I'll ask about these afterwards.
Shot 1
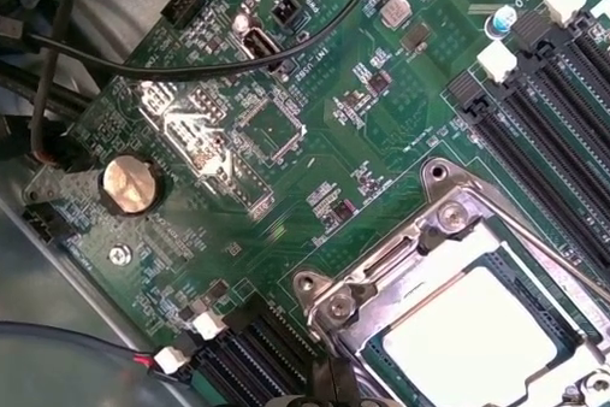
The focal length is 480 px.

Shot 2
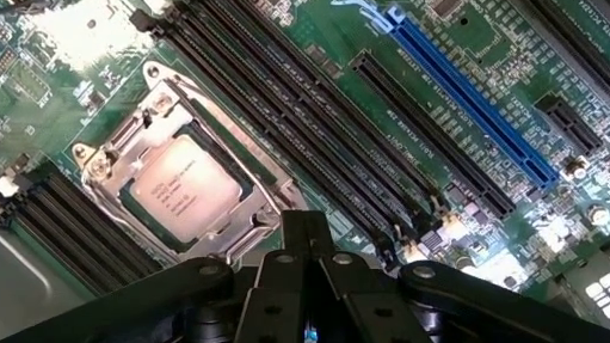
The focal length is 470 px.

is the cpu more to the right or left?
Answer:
left
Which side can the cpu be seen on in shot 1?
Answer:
right
